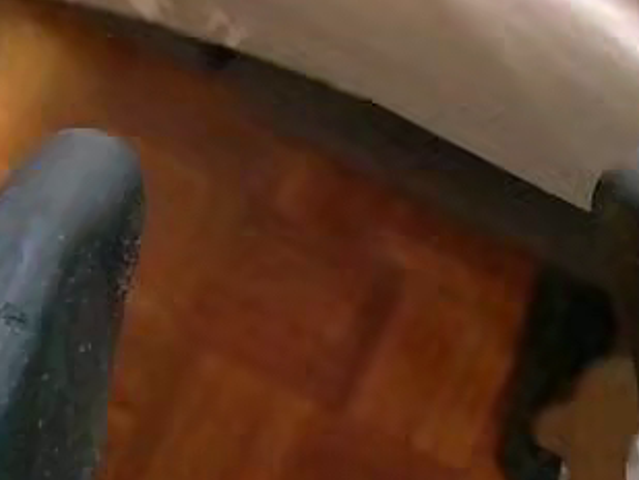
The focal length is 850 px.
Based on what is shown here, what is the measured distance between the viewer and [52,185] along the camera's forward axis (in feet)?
0.265

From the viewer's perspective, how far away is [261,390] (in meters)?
0.721

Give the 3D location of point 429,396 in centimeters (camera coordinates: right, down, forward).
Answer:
(9.1, 12.8, 71.9)

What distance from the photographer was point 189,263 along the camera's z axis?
0.707 metres

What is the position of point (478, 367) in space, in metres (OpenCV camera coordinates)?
(0.132, 0.104, 0.716)

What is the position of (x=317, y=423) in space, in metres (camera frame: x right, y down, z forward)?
(-0.002, 0.151, 0.724)

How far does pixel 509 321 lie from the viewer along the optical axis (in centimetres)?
71.0

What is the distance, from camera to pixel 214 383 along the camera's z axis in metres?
0.722

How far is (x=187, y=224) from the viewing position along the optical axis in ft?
2.303

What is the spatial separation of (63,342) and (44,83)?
0.674m

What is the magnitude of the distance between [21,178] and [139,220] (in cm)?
1.8

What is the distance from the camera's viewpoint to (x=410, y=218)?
69.8 cm

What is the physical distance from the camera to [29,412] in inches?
2.53

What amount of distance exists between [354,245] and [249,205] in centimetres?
9.3

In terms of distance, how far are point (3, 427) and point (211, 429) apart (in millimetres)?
686

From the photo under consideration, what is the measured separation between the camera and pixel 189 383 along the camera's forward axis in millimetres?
723
